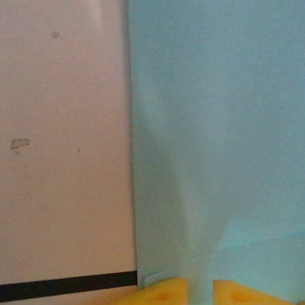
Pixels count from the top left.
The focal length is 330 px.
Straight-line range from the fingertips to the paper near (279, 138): 0.054 m.
